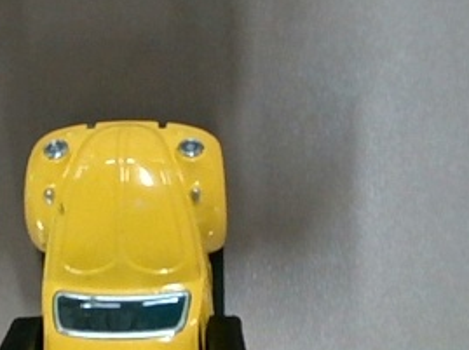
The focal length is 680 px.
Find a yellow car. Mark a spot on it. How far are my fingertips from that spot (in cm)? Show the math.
Where the fingertips would meet: at (127, 349), depth ≈ 16.4 cm
Yellow car: at (122, 195), depth ≈ 13.9 cm
Forward = object depth - fingertip depth = 13.9 - 16.4 = -2.5 cm
Right of the fingertips ≈ 0.1 cm
Down from the fingertips ≈ -4.1 cm
Total distance = √(forward² + right² + down²) = √((-2.5)² + 0.1² + (-4.1)²) = 4.8 cm
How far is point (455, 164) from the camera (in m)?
0.165
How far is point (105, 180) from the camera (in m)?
0.140
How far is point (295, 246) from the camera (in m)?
0.170
